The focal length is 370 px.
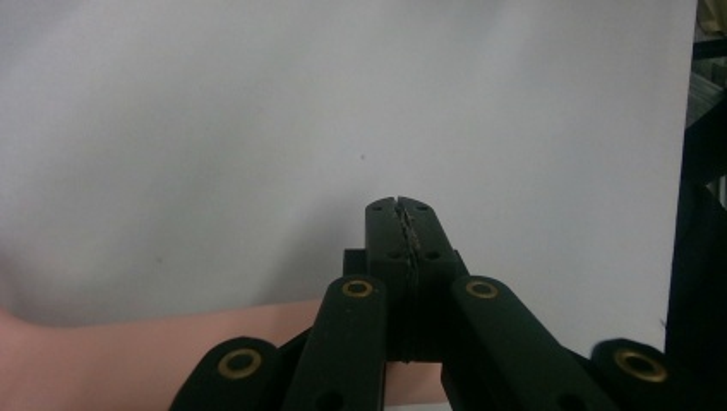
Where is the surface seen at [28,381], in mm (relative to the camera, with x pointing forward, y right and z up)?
(97, -88, -46)

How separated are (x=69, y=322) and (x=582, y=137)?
198mm

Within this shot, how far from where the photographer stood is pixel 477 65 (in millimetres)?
164

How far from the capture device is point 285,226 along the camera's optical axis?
0.124 metres

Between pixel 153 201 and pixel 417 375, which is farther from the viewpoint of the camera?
pixel 153 201

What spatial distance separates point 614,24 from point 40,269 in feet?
0.863

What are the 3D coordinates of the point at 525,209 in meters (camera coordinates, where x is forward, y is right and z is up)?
(0.145, 0.063, -0.002)

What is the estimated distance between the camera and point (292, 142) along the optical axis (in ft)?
0.441

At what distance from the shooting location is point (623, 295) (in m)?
0.143

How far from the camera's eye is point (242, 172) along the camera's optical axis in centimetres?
12.7

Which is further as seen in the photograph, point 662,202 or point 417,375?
point 662,202

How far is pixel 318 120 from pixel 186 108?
0.046 m

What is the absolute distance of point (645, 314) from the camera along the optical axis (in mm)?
142

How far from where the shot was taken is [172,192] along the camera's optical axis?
120 mm

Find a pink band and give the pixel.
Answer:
(174,343)

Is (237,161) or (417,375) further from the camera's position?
(237,161)

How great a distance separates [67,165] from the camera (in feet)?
0.382

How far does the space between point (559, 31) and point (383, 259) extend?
6.66 inches
